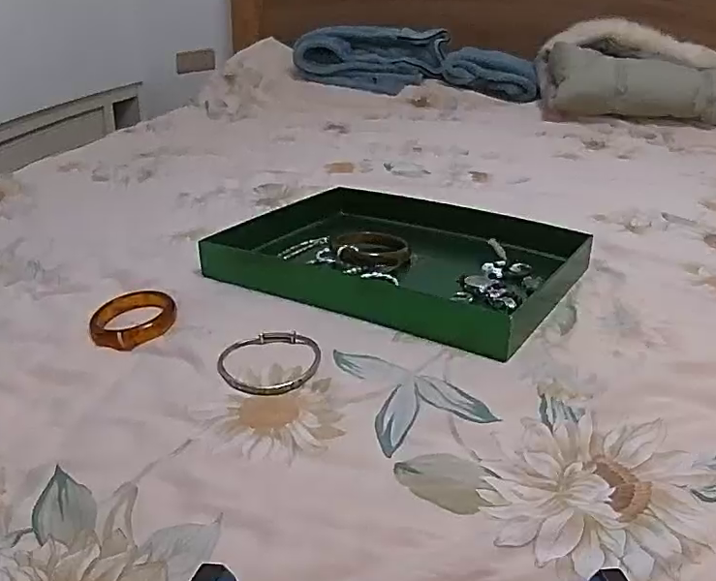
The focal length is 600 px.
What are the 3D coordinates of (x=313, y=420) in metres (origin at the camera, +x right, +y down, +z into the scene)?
(-0.026, 0.075, 0.343)

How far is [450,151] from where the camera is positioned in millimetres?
1031

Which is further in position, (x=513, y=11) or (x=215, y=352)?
(x=513, y=11)

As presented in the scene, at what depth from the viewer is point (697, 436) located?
0.307m

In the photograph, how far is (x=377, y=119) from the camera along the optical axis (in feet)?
4.557

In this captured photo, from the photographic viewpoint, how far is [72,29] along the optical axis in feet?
5.934

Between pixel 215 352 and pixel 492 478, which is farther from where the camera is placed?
pixel 215 352

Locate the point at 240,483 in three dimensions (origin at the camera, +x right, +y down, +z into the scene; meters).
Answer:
(-0.062, 0.098, 0.293)

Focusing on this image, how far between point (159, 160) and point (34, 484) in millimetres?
929

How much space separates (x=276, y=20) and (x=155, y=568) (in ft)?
6.760

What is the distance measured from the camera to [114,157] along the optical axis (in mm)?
1173

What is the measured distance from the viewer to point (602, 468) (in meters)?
0.291

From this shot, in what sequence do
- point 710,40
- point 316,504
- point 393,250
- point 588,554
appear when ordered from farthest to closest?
point 710,40, point 393,250, point 316,504, point 588,554

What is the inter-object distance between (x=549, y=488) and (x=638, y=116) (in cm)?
136.2

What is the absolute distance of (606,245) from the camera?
1.956 feet

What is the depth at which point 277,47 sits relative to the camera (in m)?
1.802

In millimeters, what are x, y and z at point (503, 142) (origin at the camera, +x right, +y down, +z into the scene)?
(274, -296, 1124)

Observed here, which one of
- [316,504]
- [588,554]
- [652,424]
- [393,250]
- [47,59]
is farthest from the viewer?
[47,59]

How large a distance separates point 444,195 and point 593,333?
0.389m

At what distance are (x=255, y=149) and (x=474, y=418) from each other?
0.909 m

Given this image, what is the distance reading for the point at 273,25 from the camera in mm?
1983

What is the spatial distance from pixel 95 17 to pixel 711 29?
2.095 metres

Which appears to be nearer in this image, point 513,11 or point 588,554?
point 588,554
